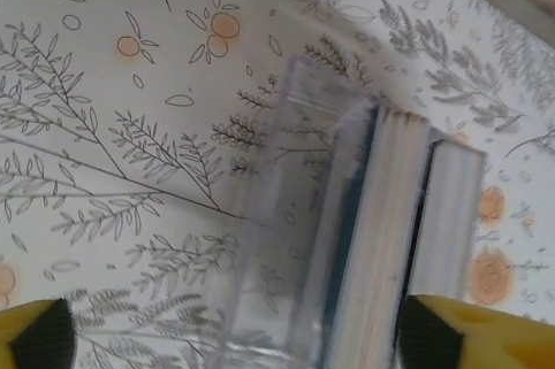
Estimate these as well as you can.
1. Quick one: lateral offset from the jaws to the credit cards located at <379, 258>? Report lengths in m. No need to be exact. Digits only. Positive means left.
-0.04
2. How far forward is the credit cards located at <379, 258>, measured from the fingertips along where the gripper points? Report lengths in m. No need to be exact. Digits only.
0.03
